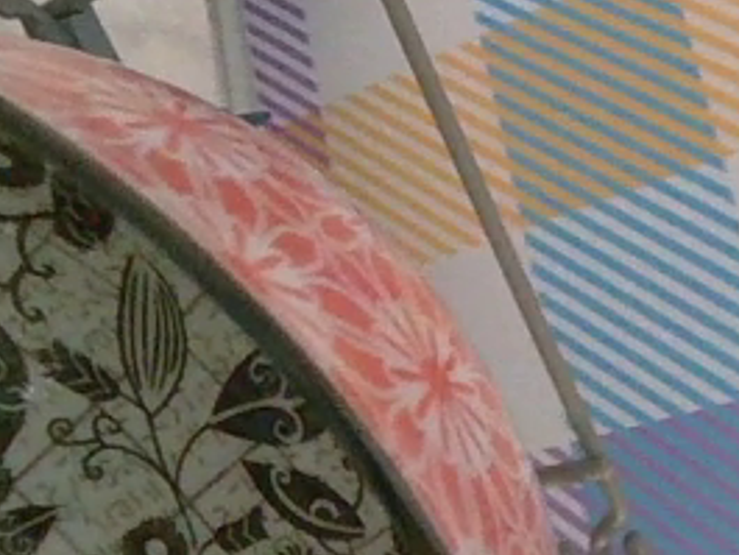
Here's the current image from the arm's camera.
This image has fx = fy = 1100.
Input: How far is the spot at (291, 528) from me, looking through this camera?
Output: About 13.1 cm
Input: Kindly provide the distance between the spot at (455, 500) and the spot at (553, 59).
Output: About 38.5 cm
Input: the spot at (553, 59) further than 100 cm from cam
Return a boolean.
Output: False
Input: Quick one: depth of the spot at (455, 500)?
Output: About 7.4 cm
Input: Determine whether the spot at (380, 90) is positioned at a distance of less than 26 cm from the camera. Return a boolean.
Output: False
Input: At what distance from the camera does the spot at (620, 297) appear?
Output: About 41.3 cm
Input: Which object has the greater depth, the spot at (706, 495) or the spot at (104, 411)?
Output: The spot at (706, 495)
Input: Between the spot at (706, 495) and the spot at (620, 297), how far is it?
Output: About 8.0 cm
